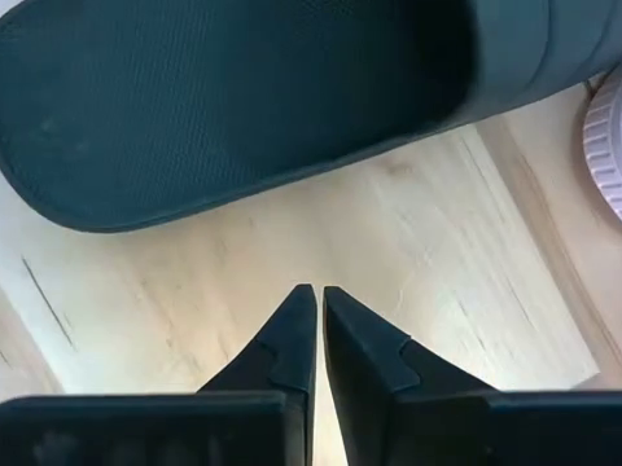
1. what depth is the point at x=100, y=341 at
14.9 centimetres
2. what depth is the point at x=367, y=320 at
8.5 centimetres
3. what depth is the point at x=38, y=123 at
11.9 centimetres
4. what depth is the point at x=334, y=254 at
15.6 centimetres
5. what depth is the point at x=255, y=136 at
13.0 centimetres
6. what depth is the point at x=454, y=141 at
15.8 centimetres
